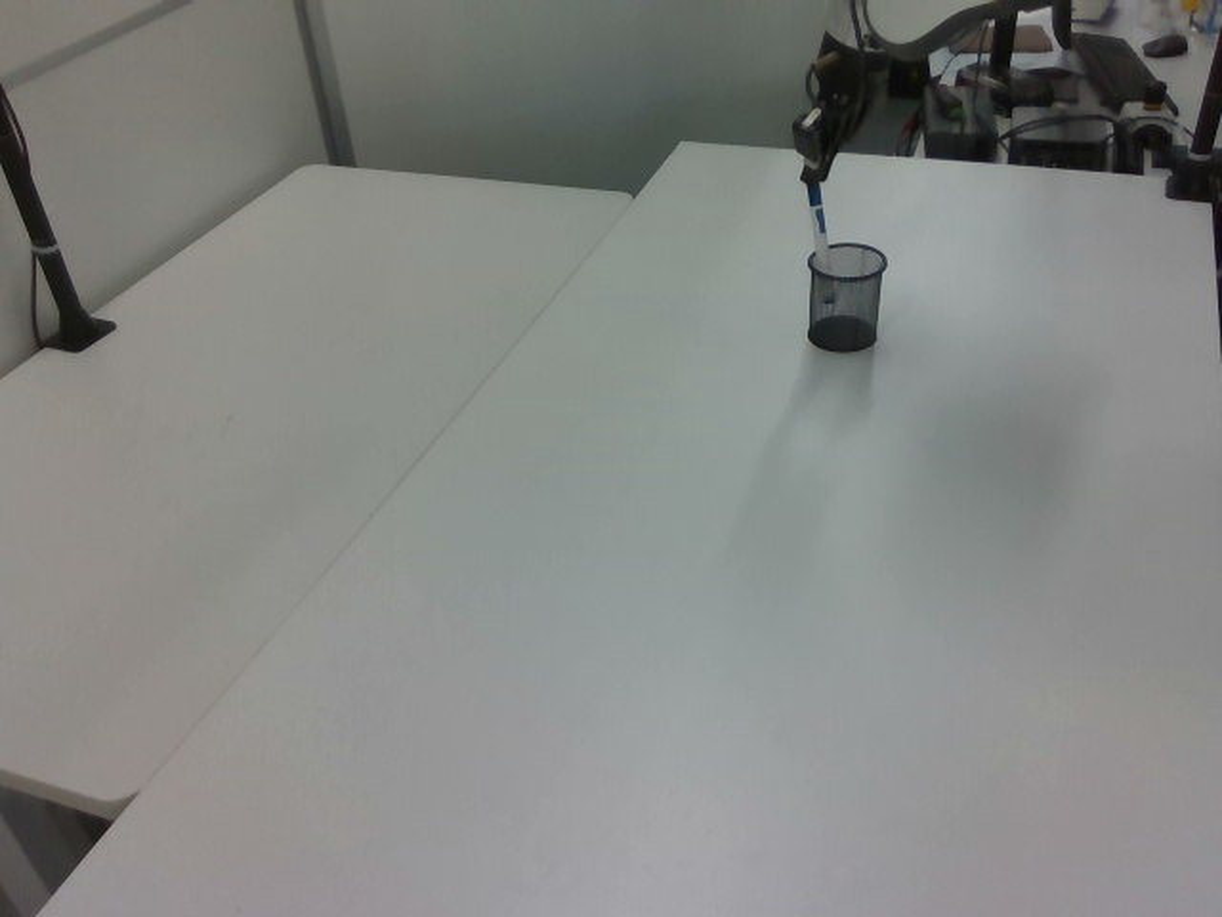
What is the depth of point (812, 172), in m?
1.305
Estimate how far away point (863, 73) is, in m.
1.194
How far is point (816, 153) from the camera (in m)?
1.267
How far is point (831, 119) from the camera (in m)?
1.245
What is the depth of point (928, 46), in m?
1.030
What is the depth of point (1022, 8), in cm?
96.5
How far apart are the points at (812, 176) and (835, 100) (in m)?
0.105
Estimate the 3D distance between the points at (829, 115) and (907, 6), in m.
0.230
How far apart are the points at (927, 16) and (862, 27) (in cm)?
15.4
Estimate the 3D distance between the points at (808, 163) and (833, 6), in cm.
18.5
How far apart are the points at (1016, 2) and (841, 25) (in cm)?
23.2
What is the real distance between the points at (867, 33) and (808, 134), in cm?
11.9
